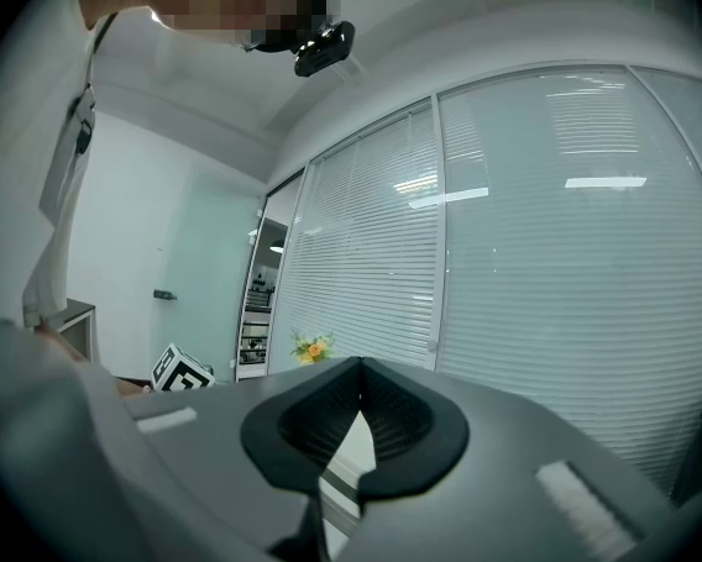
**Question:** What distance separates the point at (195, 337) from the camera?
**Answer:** Looking through the camera, the point at (195, 337) is about 61.6 inches away.

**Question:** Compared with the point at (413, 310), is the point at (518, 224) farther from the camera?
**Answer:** No

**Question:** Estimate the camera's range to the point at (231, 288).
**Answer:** The distance between the lens and the point at (231, 288) is 71.7 inches.

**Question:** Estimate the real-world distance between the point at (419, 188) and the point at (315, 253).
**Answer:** The estimated distance from the point at (315, 253) to the point at (419, 188) is 26.1 inches.

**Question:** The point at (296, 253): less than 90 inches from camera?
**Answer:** Yes

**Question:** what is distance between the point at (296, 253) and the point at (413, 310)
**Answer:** In the real scene, the point at (296, 253) and the point at (413, 310) are separated by 34.9 inches, point to point.

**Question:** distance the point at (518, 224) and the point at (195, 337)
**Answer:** Measured point to point, the point at (518, 224) and the point at (195, 337) are 97.2 inches apart.

